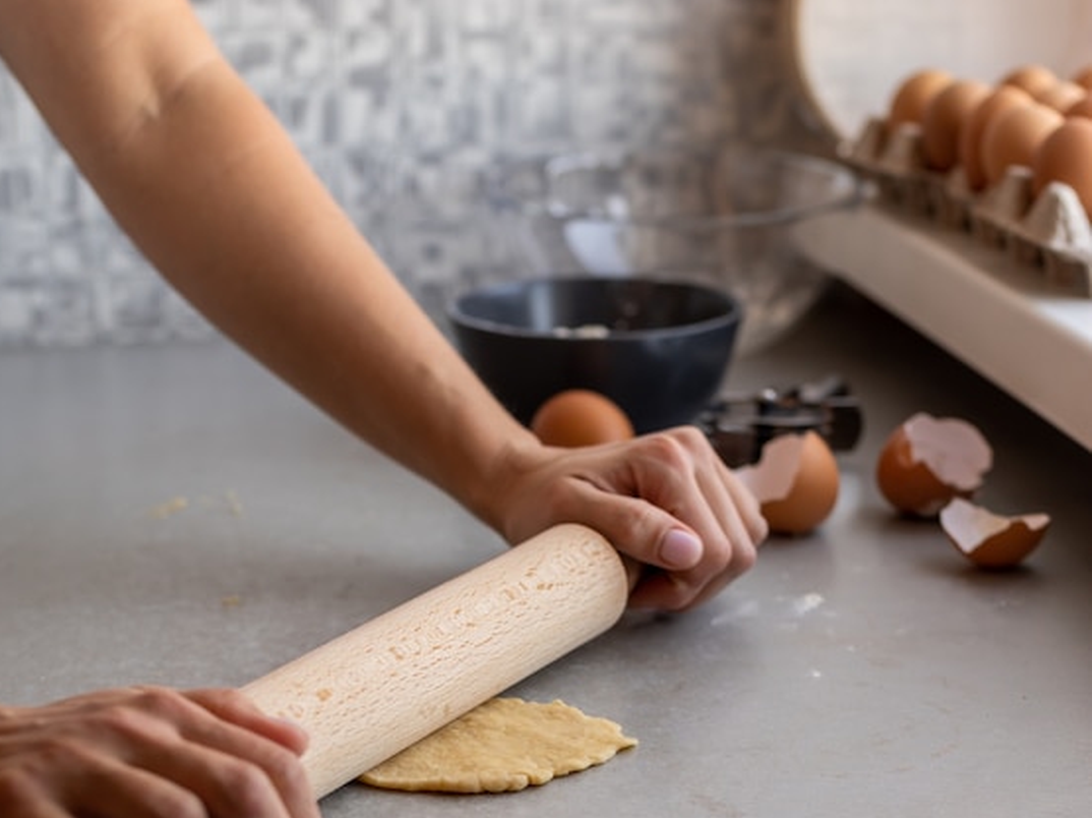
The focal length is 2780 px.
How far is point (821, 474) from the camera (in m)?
1.25
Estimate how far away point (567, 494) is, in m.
1.15
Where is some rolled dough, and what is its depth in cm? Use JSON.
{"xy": [502, 750], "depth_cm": 103.3}
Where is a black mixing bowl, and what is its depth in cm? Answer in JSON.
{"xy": [601, 341], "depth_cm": 133.0}
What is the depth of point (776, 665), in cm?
111.3
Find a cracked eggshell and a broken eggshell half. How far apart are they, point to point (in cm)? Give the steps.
Cracked eggshell: pixel (931, 465), depth ≈ 127.3 cm
Broken eggshell half: pixel (992, 533), depth ≈ 120.7 cm
Offset across the image ≈ 3.4 cm
Depth offset = 127.3 − 120.7 = 6.6 cm
Total distance = √(offset across the image² + depth offset²) = √(3.4² + 6.6²) = 7.4 cm
